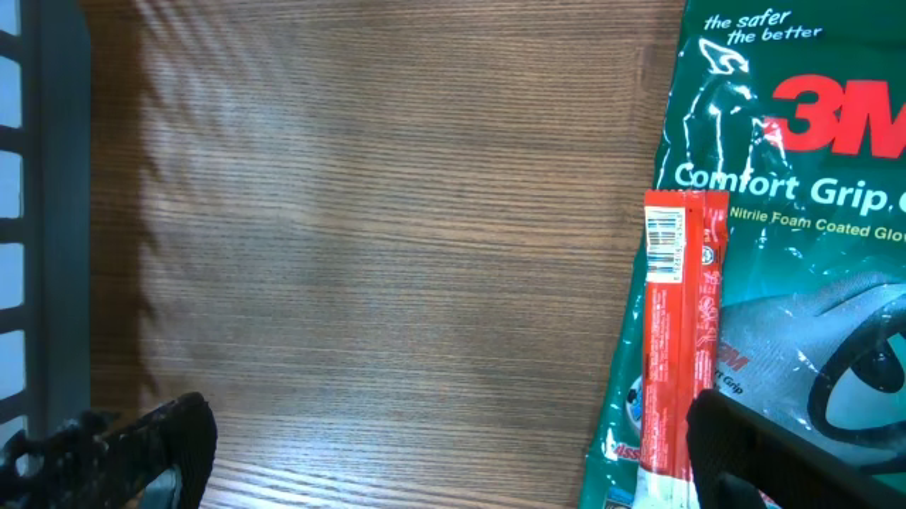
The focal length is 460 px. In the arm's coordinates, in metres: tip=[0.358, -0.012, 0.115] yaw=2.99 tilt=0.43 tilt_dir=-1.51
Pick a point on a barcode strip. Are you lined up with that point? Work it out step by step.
Barcode strip: pixel (666, 218)
Where the gripper would land: (476, 317)
Gap right in the image ≈ 0.080 m
Gap up in the image ≈ 0.048 m
Image right, in the arm's axes = (cos(yaw), sin(yaw)) = (cos(2.99), sin(2.99)) = (-0.989, 0.151)
Image up, in the arm's axes = (-sin(yaw), cos(yaw)) = (-0.151, -0.989)
Move = gap right × image right + gap up × image up = 0.080 × (-0.989, 0.151) + 0.048 × (-0.151, -0.989) = (-0.086, -0.035) m
Target = tip + move = (0.358, -0.012) + (-0.086, -0.035) = (0.272, -0.047) m
Length of the move = √((-0.086)² + (-0.035)²) = 0.093 m
Lined up (within 0.02 m)? 0.093 ≥ 0.02, so no
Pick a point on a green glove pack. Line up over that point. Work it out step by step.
Green glove pack: pixel (784, 125)
Where the gripper would land: (476, 317)
Gap right in the image ≈ 0.123 m
Gap up in the image ≈ 0.084 m
Image right, in the arm's axes = (cos(yaw), sin(yaw)) = (cos(2.99), sin(2.99)) = (-0.989, 0.151)
Image up, in the arm's axes = (-sin(yaw), cos(yaw)) = (-0.151, -0.989)
Move = gap right × image right + gap up × image up = 0.123 × (-0.989, 0.151) + 0.084 × (-0.151, -0.989) = (-0.134, -0.065) m
Target = tip + move = (0.358, -0.012) + (-0.134, -0.065) = (0.224, -0.077) m
Length of the move = √((-0.134)² + (-0.065)²) = 0.149 m
Lined up to begin with (within 0.02 m)? 0.149 ≥ 0.02, so no
